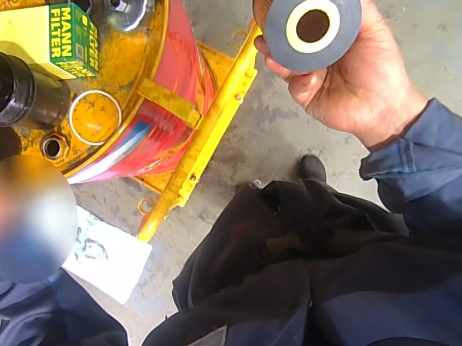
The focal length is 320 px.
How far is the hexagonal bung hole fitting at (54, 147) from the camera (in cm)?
52.1
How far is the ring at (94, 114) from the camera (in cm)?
50.6
